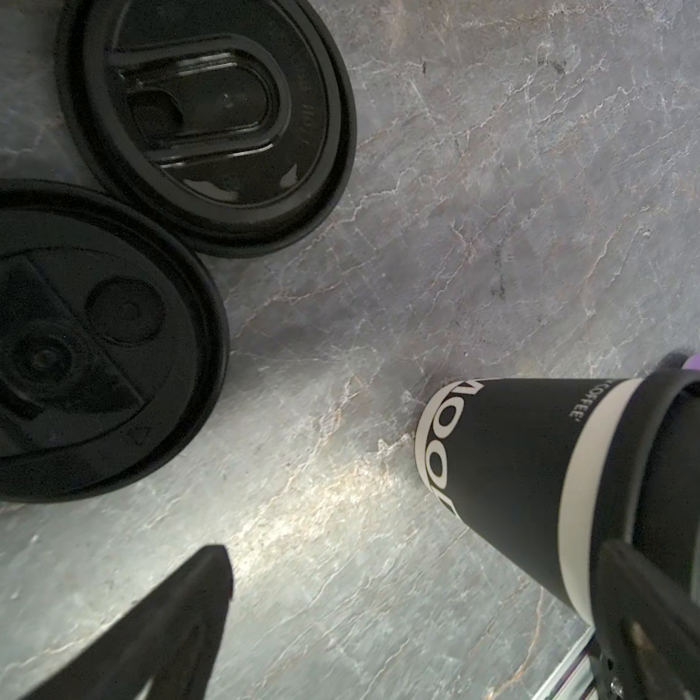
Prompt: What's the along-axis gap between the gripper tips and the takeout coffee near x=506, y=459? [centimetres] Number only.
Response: 4.7

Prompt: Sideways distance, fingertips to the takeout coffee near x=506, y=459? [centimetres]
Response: right 3.7

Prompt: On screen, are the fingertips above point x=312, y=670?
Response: yes

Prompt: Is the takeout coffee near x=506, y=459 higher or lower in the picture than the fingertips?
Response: higher

